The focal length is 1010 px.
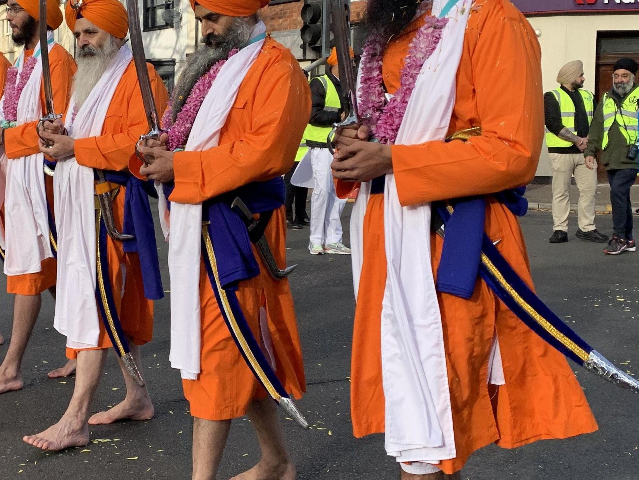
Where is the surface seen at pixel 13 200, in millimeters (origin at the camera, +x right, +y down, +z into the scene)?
(-1506, -195, 4880)

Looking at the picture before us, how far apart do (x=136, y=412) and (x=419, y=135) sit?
267 centimetres

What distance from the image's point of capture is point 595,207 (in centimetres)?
1253

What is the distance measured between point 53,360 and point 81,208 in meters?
1.93

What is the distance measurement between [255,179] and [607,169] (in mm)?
8114

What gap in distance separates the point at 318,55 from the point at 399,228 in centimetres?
1051

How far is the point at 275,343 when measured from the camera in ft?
11.8

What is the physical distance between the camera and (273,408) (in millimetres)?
3837

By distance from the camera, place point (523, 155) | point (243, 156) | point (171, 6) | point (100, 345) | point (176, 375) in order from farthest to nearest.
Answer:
1. point (171, 6)
2. point (176, 375)
3. point (100, 345)
4. point (243, 156)
5. point (523, 155)

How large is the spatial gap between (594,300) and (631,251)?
294 cm

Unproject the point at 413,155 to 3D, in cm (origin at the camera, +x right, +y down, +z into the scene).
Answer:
(23, -21, 259)

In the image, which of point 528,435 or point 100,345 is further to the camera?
point 100,345

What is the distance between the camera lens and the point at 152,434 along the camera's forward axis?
4.62 metres

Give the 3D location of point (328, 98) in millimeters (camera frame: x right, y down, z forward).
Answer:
(92, -1439, 10340)

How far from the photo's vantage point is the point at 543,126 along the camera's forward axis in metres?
2.56

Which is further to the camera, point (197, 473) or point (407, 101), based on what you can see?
point (197, 473)

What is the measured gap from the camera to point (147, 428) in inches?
185

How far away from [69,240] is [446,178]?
2199 mm

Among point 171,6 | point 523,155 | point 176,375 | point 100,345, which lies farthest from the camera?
point 171,6

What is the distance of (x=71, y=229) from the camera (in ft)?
14.0

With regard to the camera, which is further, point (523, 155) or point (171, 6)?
point (171, 6)

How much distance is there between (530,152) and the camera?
256 cm

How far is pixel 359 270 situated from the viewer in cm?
279
